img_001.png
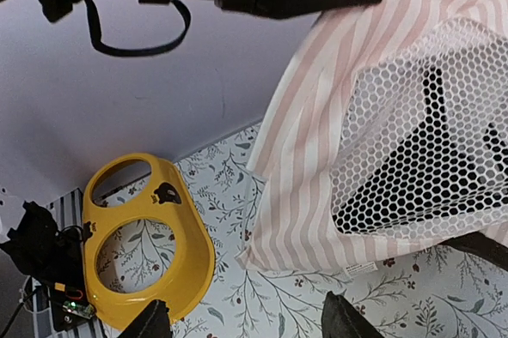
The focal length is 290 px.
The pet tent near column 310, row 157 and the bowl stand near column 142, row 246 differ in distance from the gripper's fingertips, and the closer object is the pet tent.
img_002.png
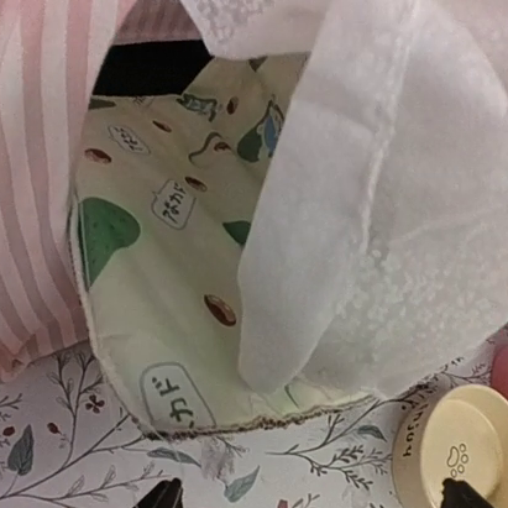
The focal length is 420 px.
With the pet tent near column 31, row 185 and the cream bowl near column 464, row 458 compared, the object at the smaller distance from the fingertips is the pet tent.
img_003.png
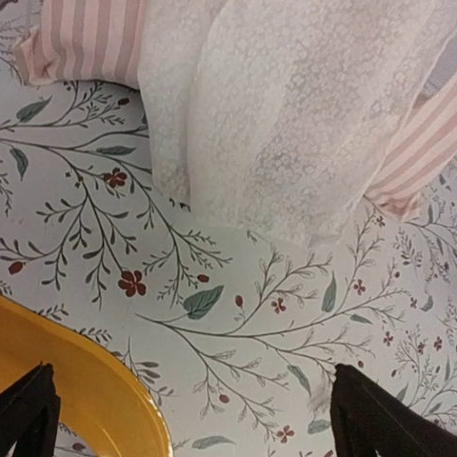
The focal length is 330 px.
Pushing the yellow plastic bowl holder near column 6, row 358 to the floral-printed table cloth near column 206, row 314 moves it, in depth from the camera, farther
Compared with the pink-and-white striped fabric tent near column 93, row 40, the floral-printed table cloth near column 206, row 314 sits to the right in the photo.
